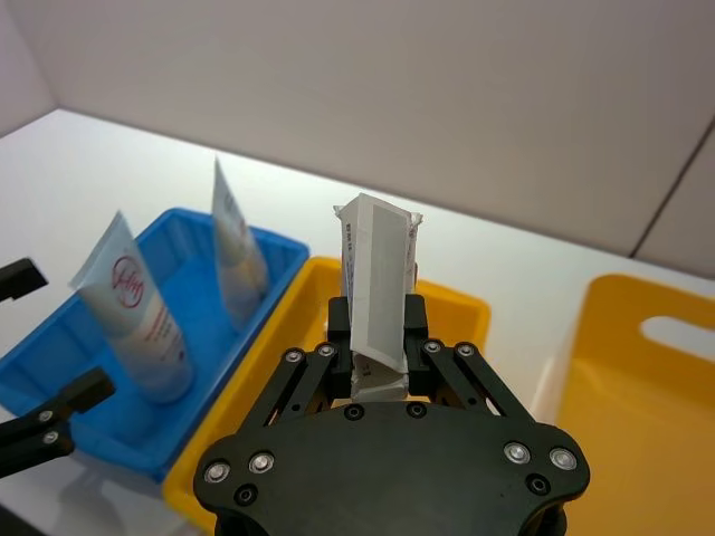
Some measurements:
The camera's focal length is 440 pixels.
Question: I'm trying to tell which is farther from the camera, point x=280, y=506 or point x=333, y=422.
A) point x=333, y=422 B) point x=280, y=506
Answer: A

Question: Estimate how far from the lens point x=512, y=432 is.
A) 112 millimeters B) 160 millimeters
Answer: A

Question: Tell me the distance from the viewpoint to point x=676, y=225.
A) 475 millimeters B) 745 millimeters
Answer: A

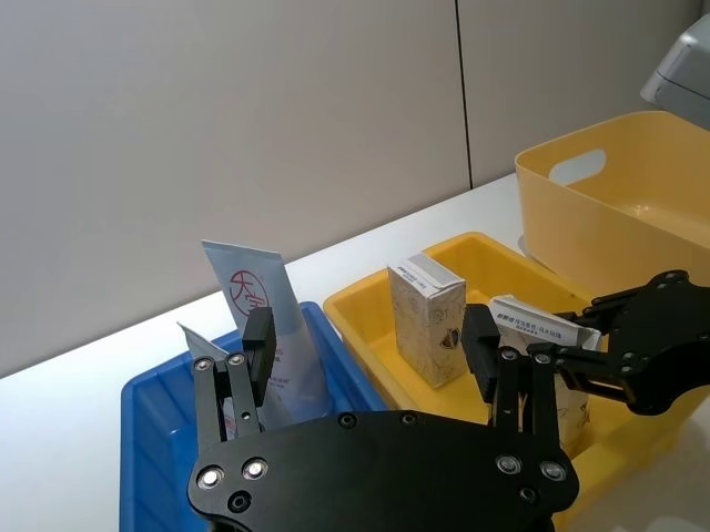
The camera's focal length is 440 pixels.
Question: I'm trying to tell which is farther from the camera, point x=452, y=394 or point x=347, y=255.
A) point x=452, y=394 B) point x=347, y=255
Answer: B

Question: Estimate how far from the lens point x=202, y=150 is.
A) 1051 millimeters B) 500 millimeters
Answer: B

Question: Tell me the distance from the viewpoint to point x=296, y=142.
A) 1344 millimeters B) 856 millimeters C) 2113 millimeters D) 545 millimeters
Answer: D

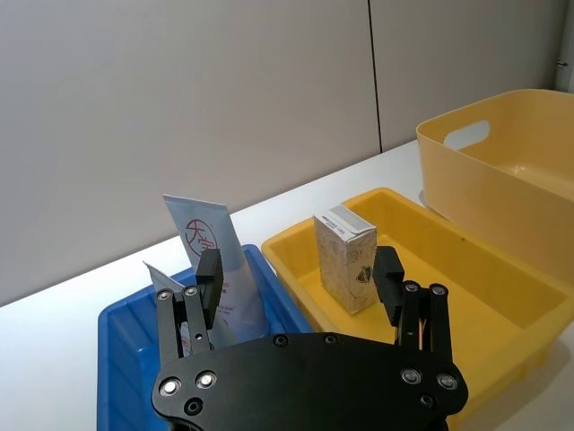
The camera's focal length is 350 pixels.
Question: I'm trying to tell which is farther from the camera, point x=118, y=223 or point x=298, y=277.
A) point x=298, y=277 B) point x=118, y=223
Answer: B

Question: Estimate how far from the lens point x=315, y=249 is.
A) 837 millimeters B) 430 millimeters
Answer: B

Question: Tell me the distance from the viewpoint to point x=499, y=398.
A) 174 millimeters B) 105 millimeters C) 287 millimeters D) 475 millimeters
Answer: C

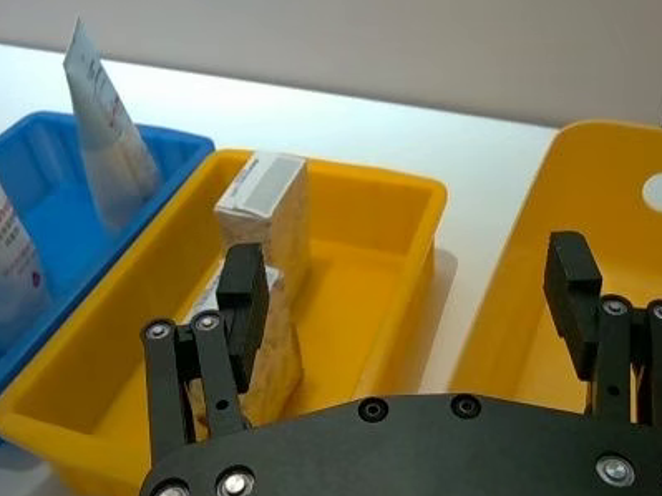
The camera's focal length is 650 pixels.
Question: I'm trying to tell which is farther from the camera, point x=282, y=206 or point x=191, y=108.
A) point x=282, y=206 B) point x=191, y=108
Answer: B

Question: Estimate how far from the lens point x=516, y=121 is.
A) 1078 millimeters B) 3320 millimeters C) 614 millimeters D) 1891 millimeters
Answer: C

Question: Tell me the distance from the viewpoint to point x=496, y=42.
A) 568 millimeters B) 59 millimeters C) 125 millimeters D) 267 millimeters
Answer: A

